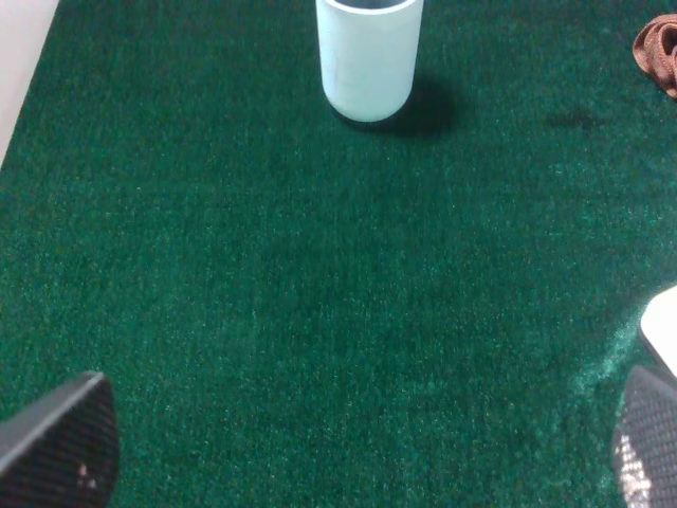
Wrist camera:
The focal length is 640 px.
Input: Depth to pixel (365, 439), please. In inches, please. Number only.
Output: 14.3
Input: Find the distance between pixel (43, 107) and pixel (136, 120). In inches, please. Number only.
Output: 3.0
Input: So how far away from us is pixel (378, 86) in this picture? In inches, please. Number only.
Output: 17.9
Input: Report the point-to-point distance between pixel (378, 86) and pixel (365, 439). In inches, please. Number only.
Output: 9.5
Input: What's the depth of pixel (179, 345) in this frame? In inches, please. Number only.
Output: 15.6
Input: How far is pixel (136, 120) from me, looking through this camera? In inches, please. Number only.
Output: 19.5
